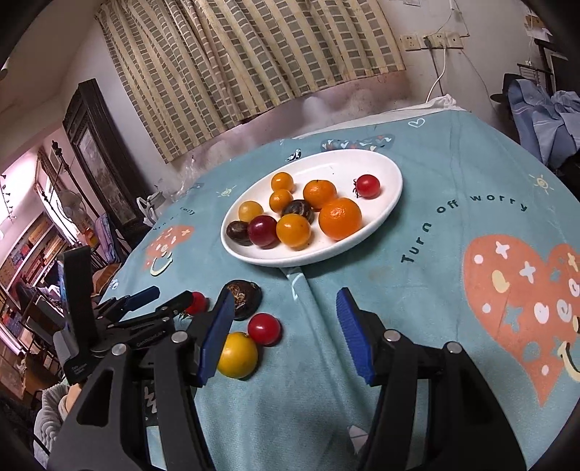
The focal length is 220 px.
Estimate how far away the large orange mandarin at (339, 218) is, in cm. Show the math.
True size ~ 4.5 cm
Opposite edges: (320, 228), (359, 208)
Apparent size = sqrt((359 - 320)**2 + (228 - 208)**2) = 44 px
Depth = focal length * true size / apparent size = 220 * 4.5 / 44 = 22.5 cm
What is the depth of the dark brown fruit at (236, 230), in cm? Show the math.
True size ~ 3.1 cm
Opposite edges: (235, 220), (239, 243)
Apparent size = sqrt((239 - 235)**2 + (243 - 220)**2) = 23 px
Depth = focal length * true size / apparent size = 220 * 3.1 / 23 = 29.7 cm
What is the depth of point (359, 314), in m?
0.091
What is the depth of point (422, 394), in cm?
9.5
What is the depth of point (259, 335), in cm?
17.3
